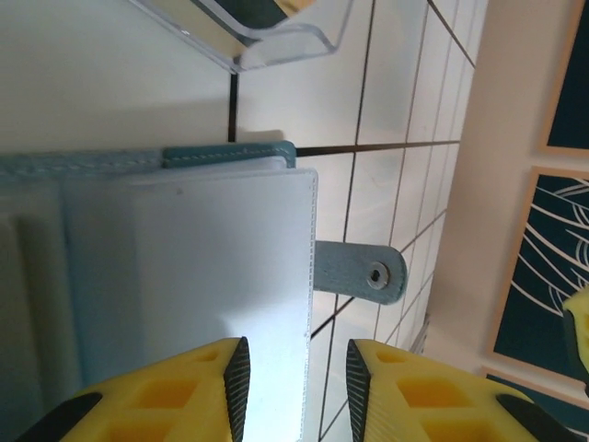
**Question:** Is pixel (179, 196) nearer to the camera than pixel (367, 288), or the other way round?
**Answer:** Depth-wise, of pixel (367, 288) and pixel (179, 196), the nearer is pixel (179, 196).

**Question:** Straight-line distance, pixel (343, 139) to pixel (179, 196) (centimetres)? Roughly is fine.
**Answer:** The real-world distance between pixel (343, 139) and pixel (179, 196) is approximately 12 cm.

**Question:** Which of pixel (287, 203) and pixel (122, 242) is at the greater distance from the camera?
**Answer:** Comparing how far pixel (287, 203) and pixel (122, 242) are from the camera, the farther is pixel (287, 203).

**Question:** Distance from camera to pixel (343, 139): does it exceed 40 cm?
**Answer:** No

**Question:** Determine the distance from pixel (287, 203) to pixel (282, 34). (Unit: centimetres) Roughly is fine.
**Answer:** The straight-line distance between pixel (287, 203) and pixel (282, 34) is 5 cm.

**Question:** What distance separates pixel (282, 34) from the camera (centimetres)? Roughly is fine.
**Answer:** The distance from the camera to pixel (282, 34) is 9 cm.

